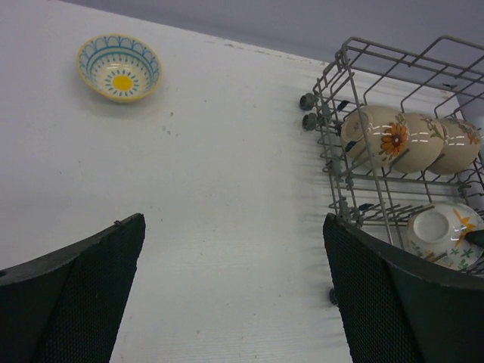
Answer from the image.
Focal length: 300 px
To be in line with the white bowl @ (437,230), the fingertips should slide 30.7 centimetres right.
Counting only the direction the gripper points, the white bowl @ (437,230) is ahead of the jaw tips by 16.7 centimetres.
